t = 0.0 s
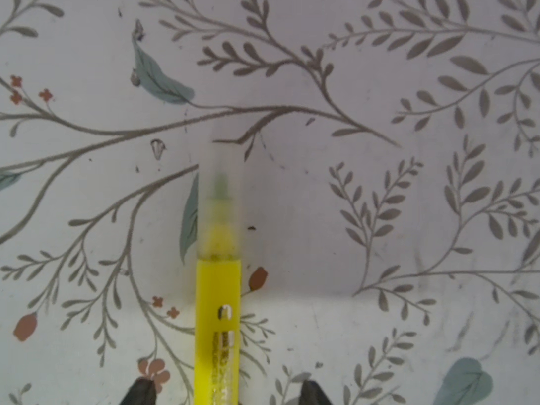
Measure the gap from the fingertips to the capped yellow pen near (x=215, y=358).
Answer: About 0.016 meters straight-line.
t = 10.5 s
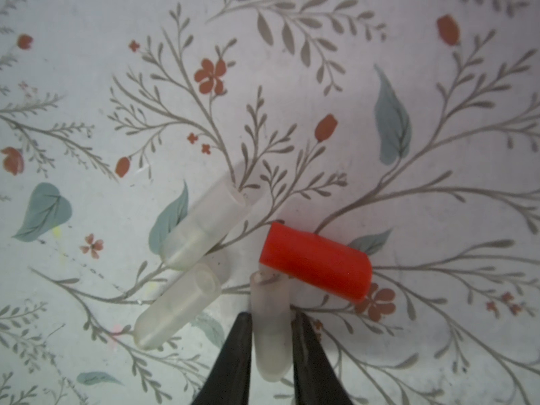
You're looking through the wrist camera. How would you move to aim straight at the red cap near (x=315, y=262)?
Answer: Go 0.016 meters right and 0.033 meters up.
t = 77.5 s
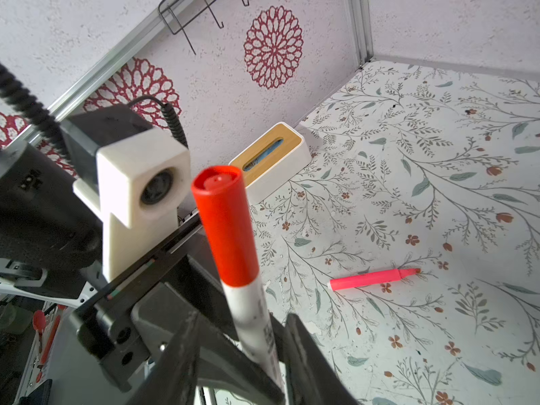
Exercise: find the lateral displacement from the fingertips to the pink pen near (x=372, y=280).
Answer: 0.191 meters right, approximately.
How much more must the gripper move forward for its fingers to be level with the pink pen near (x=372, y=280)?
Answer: Around 0.177 meters forward.
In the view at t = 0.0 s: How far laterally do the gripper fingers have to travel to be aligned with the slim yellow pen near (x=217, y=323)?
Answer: It comes to 0.002 meters left.
